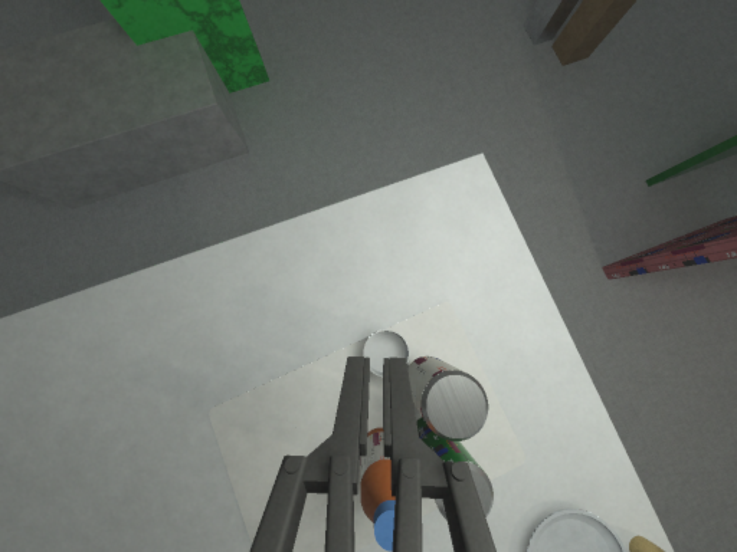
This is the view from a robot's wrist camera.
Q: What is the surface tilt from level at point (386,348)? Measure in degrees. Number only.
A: 0
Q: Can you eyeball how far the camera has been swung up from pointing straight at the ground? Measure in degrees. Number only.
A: 9
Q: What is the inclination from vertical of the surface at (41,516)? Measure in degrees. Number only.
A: 90
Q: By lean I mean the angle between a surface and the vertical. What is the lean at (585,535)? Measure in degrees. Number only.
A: 90
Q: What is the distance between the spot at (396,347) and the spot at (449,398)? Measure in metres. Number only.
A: 0.13
